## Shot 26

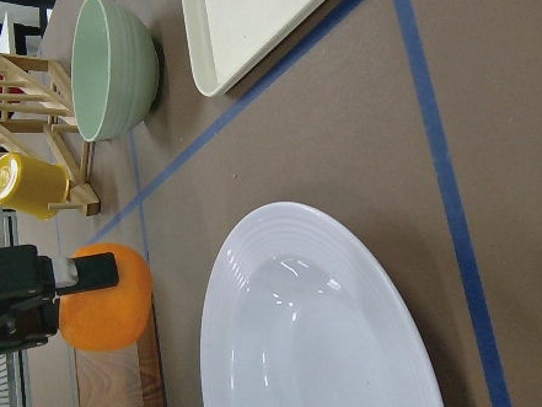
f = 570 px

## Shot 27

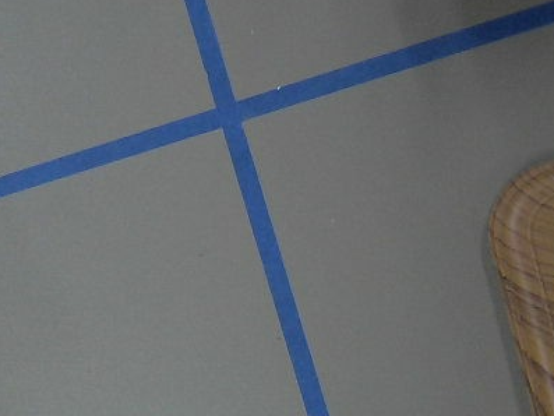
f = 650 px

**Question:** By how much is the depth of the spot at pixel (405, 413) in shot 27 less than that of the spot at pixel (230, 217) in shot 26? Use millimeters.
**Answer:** 116 millimeters

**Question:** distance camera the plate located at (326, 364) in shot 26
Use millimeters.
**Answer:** about 316 millimeters

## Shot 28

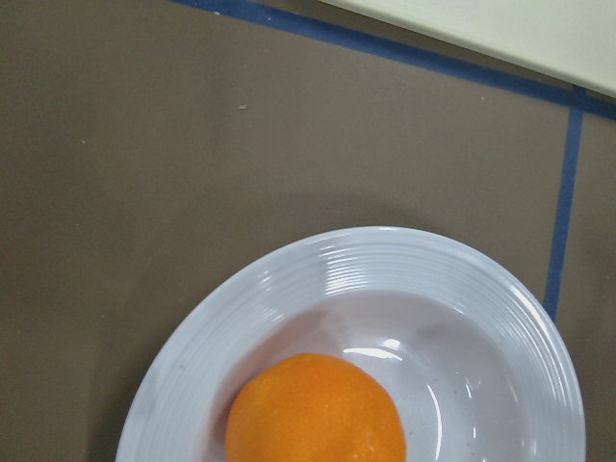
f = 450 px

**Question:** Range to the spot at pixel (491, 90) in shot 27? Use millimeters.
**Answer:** about 309 millimeters

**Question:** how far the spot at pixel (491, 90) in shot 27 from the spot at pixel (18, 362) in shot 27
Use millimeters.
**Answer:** about 268 millimeters

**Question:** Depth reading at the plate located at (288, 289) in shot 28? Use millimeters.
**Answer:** about 191 millimeters

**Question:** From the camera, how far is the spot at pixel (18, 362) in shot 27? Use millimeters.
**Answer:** about 323 millimeters

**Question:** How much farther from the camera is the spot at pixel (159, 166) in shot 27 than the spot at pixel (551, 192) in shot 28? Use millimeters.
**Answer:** 58 millimeters

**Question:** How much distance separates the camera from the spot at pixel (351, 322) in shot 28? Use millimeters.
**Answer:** about 213 millimeters

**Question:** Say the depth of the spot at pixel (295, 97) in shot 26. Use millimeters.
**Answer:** about 350 millimeters

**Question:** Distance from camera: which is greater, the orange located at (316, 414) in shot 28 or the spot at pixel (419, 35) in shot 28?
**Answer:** the spot at pixel (419, 35) in shot 28

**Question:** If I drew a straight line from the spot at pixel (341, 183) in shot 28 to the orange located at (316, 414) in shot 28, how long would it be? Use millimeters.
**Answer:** about 112 millimeters

